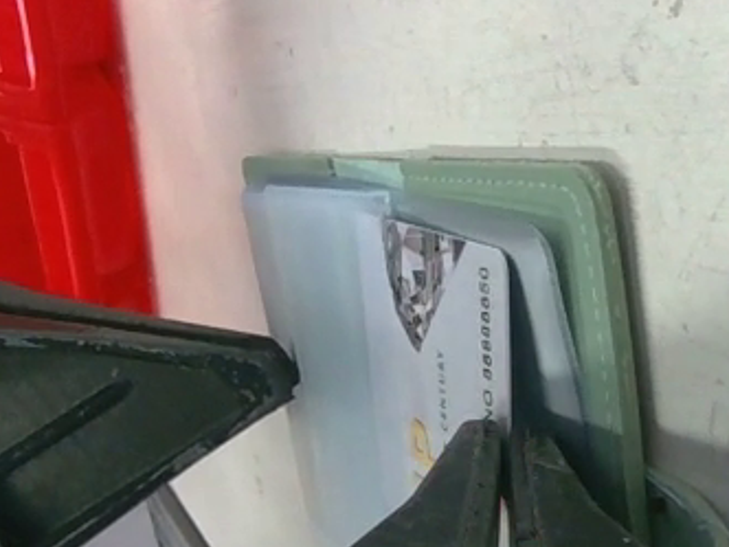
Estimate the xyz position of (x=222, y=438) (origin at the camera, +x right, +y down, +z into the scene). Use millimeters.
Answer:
(-32, 39, 229)

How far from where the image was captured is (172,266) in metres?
0.440

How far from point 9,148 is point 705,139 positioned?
517mm

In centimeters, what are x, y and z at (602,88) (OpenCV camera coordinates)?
(3.0, -2.3, 11.9)

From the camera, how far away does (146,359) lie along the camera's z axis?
0.223 m

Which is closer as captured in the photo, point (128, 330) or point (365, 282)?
point (365, 282)

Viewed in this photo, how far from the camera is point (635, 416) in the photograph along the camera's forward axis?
0.409 ft

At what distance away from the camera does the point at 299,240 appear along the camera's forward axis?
0.232 m

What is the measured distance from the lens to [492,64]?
0.142 m

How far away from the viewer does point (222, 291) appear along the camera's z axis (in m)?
0.358

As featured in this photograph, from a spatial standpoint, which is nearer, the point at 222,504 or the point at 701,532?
the point at 701,532

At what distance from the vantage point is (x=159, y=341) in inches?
8.84

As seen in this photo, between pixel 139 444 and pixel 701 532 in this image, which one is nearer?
pixel 701 532

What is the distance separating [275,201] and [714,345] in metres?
0.150

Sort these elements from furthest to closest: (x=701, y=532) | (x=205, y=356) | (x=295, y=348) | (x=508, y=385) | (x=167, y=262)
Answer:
1. (x=167, y=262)
2. (x=295, y=348)
3. (x=205, y=356)
4. (x=508, y=385)
5. (x=701, y=532)

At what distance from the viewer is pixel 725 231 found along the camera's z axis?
103mm

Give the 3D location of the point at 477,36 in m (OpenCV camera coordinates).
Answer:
(0.017, -0.036, 0.145)

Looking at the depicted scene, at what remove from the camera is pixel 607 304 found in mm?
122

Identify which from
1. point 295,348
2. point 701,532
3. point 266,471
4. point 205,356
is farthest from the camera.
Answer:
point 266,471

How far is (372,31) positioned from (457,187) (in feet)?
0.134

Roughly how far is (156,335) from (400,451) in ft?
0.219

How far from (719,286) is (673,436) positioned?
0.025m

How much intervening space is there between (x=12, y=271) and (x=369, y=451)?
0.350m
